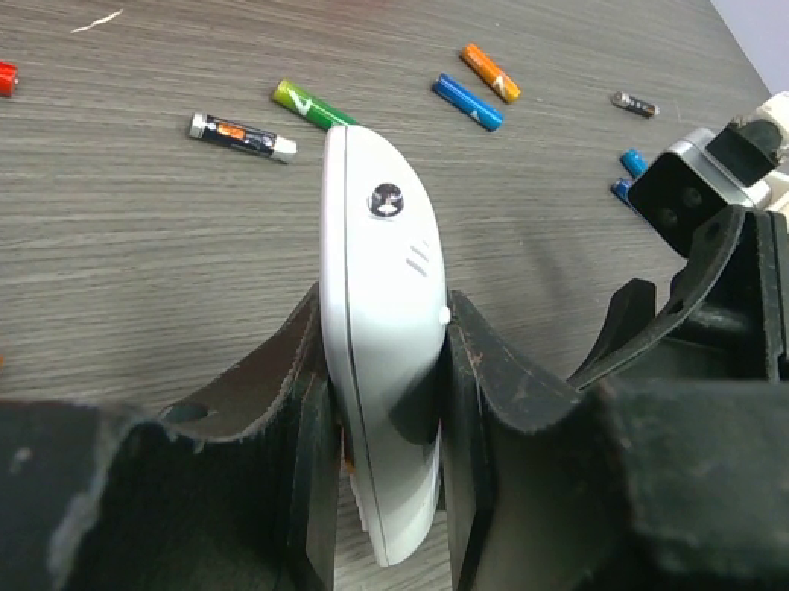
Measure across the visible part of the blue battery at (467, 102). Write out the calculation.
Physical size ≈ 4.2 cm
Edges: (438, 81), (499, 126)
Size in the image = √((499 - 438)² + (126 - 81)²) = 76 px
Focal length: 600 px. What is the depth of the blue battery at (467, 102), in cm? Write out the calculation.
Depth = focal length · physical size / size in the image = 600 · 4.2 / 76 = 33.2 cm
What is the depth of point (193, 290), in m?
0.202
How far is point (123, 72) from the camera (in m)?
0.230
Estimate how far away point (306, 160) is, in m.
0.257
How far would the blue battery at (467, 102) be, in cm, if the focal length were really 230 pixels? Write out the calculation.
Depth = focal length · physical size / size in the image = 230 · 4.2 / 76 = 12.7 cm
